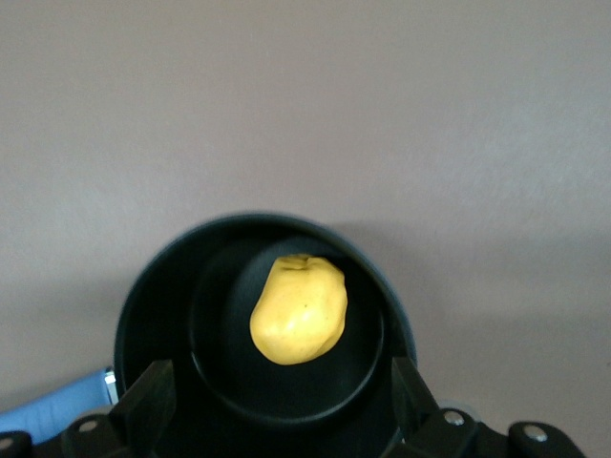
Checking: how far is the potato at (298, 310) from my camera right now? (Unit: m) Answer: 0.210 meters.
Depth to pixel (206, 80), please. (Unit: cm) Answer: 29.5 centimeters.
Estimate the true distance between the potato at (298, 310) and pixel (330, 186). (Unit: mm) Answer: 109 millimeters.
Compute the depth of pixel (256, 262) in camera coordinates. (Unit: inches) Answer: 11.2 inches.
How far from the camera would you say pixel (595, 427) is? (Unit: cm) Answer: 26.1 centimeters.
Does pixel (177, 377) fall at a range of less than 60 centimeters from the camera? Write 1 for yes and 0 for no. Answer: 1
